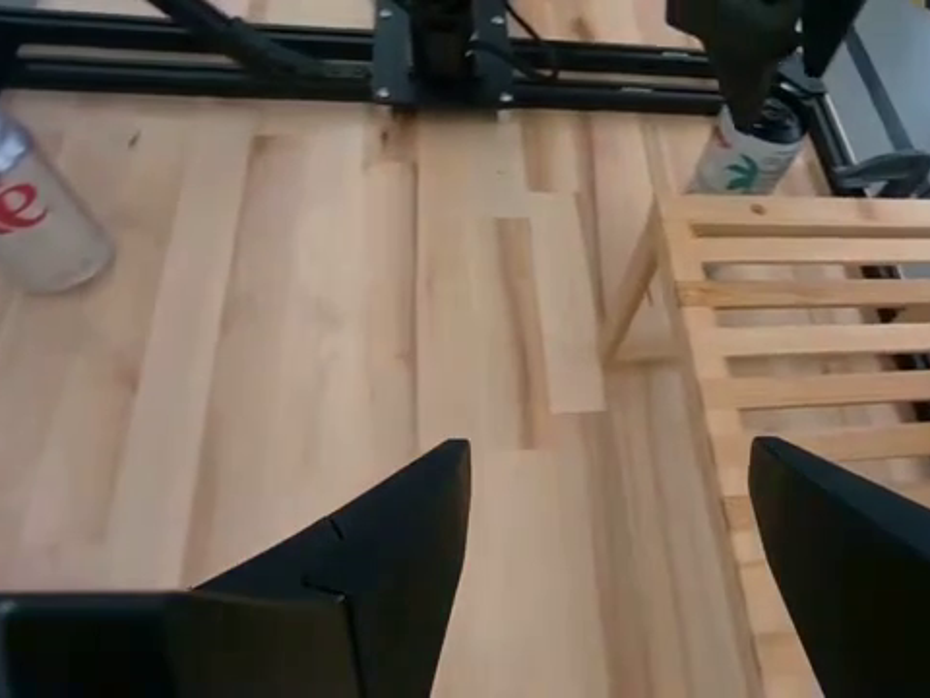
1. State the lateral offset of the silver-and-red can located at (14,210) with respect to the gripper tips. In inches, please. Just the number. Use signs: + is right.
-13.2
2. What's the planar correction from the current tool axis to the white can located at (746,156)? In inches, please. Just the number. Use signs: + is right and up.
(+4.3, +1.3)
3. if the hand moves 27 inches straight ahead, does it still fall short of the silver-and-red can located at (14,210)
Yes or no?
no
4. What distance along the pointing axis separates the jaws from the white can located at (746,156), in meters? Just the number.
0.327
